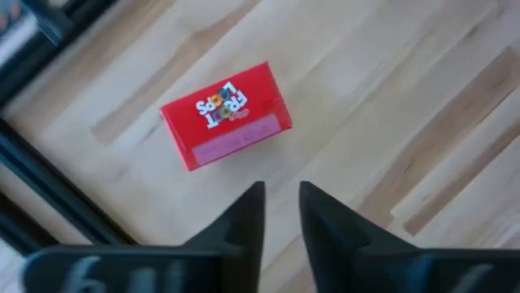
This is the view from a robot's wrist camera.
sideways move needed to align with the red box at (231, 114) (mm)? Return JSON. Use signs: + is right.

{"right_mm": -28}

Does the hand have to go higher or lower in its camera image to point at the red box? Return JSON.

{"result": "up"}

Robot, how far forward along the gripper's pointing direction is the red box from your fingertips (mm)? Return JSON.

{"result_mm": 56}

